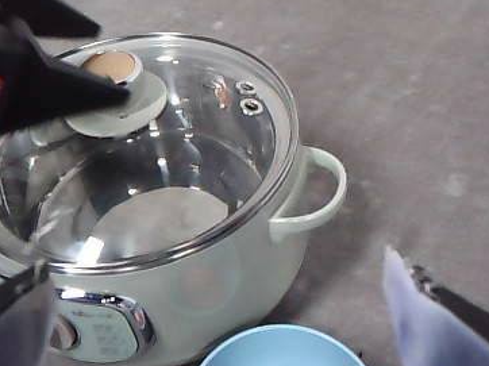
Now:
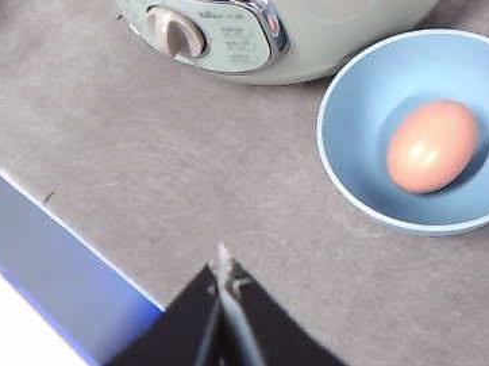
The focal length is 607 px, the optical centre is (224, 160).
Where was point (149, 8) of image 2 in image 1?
hidden
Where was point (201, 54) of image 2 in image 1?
[72, 347]
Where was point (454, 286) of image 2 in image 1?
out of view
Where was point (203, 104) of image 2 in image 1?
out of view
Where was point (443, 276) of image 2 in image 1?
out of view
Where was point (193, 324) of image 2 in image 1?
on the gripper
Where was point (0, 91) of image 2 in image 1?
out of view
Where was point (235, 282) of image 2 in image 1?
on the gripper
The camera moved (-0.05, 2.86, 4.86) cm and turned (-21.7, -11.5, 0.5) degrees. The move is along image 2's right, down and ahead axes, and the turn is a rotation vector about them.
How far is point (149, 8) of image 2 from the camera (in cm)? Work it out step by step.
Match in image 1: hidden, so can't triangulate
Depth by eye ≈ 36.1 cm
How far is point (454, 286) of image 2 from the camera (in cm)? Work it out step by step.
Match in image 1: out of view, so can't triangulate
Depth by eye ≈ 34.3 cm
